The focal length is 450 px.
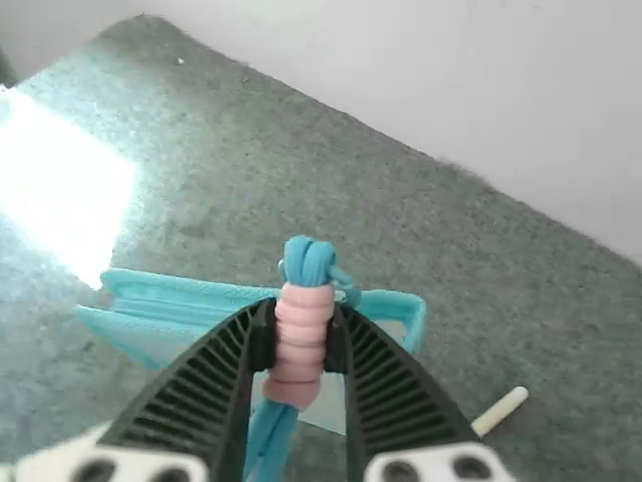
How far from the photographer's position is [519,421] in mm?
371

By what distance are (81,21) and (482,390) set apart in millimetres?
768

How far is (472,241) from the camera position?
18.78 inches

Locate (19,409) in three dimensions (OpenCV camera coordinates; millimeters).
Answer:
(-258, 140, 376)

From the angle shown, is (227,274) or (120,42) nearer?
(227,274)

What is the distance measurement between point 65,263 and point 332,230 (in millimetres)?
271

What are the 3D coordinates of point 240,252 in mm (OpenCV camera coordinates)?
(-91, 11, 462)

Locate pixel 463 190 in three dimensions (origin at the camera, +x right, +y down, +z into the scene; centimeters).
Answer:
(15.4, -5.9, 52.0)

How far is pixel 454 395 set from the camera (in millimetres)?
383

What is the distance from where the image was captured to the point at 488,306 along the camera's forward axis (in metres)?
0.432

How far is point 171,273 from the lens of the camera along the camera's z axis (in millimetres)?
447

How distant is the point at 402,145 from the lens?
1.841ft

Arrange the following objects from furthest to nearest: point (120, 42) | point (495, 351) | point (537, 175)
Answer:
point (120, 42)
point (537, 175)
point (495, 351)

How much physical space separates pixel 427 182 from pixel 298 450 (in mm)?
320

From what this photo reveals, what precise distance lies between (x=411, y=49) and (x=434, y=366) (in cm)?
33.0

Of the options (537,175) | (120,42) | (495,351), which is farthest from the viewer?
(120,42)

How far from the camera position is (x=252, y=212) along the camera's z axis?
1.618ft

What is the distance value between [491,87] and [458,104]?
0.134 ft

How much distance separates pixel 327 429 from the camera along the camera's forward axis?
36.7cm

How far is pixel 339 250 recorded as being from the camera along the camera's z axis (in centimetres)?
46.6

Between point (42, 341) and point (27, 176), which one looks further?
point (27, 176)

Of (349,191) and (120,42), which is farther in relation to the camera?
(120,42)

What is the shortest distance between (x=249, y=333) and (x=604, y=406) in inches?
14.97
